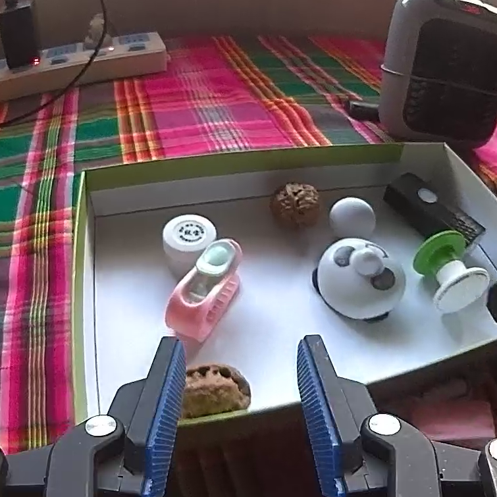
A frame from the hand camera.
Along the image's vertical axis, the pink clip is displaced from the walnut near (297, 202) in this direction: down.
Moving the green-rimmed box near (125, 282) over to the pink clip requires a horizontal shift in the frame to the right.
The answer for where the green-rimmed box near (125, 282) is vertically in the image relative to the walnut is down.
The walnut, compared to the green-rimmed box near (125, 282), appears on the right side in the image.
